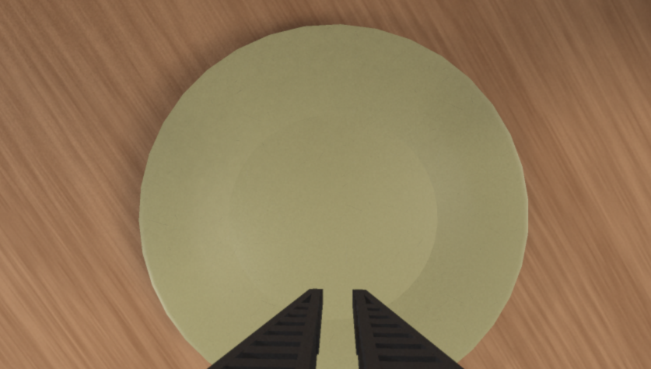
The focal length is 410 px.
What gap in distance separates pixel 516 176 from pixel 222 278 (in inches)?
7.76

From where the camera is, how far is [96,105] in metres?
0.264

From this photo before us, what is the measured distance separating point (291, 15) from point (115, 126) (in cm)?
13.4

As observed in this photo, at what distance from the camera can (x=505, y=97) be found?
0.261m

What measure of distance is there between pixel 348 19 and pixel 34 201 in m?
0.239

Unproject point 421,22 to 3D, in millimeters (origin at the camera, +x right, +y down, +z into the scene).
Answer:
(60, -102, 256)

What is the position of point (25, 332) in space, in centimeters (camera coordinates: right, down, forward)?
(-20.9, 10.3, 28.5)

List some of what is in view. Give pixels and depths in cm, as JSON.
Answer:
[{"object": "plate", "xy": [333, 194], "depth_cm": 26.6}]

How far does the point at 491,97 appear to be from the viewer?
0.261 metres

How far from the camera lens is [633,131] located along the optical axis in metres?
0.263

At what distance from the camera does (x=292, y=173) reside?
0.868 feet

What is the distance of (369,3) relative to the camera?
25.5cm

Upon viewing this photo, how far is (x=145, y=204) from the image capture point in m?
0.250

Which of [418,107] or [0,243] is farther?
[0,243]

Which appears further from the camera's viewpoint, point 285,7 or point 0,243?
point 0,243

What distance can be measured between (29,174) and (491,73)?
0.309m

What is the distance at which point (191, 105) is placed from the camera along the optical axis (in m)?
0.244
